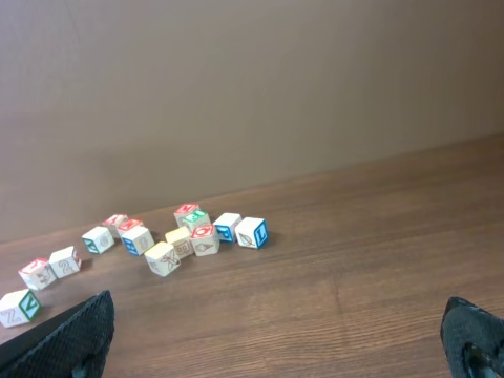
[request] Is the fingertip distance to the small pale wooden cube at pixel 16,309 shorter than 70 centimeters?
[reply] Yes
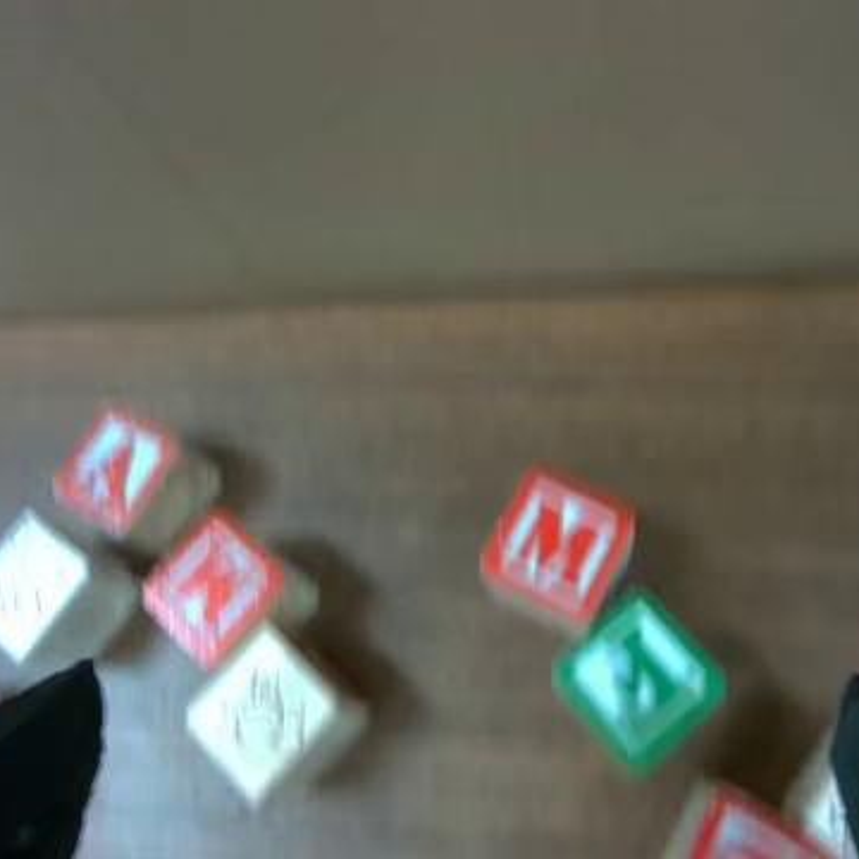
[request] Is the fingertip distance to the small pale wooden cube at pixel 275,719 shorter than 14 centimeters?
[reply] Yes
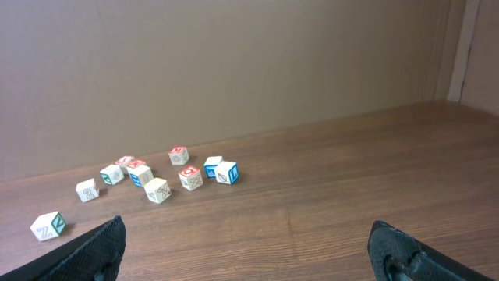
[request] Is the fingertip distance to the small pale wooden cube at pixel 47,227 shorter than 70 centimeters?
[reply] Yes
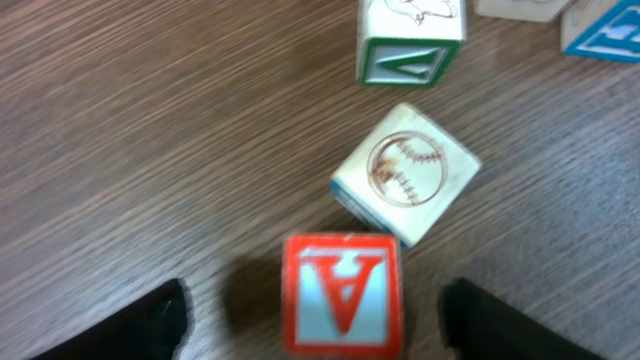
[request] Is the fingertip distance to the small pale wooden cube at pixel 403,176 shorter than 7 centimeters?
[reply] Yes
